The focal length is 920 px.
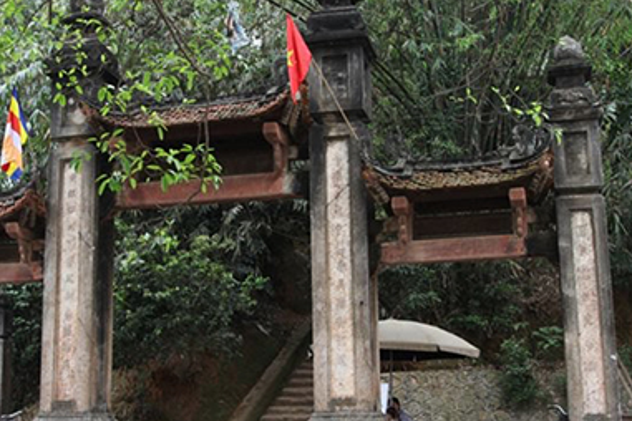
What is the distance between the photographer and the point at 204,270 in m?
14.9

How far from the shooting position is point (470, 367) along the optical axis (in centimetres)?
1705

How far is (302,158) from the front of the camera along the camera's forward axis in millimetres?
11438

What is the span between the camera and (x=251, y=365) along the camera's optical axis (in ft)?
60.2

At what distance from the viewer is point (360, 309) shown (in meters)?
10.4

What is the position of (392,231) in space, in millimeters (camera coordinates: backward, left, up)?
(-10942, -898, -246)

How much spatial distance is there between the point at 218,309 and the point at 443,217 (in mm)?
5416

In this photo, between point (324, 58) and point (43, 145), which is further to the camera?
point (43, 145)

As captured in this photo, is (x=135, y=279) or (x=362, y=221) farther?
(x=135, y=279)

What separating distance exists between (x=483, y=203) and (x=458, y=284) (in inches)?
306

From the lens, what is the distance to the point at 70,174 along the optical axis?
11.5 m

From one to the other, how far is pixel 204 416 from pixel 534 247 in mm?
7835

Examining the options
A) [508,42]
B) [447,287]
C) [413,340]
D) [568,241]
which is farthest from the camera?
[447,287]

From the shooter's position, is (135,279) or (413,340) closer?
(413,340)

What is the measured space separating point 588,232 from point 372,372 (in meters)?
2.85

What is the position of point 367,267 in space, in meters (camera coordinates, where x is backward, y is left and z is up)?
(-10.62, -0.59, -0.66)

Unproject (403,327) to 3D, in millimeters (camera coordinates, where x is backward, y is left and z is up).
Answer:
(-12999, -1230, -1646)

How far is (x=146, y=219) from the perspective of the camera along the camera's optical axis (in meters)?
17.5

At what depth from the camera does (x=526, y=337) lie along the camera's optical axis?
17713 mm

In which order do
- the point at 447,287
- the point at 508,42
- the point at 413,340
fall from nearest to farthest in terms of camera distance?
the point at 413,340, the point at 508,42, the point at 447,287

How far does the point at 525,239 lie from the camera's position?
1046 cm

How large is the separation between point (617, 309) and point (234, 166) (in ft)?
33.7

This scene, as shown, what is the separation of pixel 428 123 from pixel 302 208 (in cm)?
427
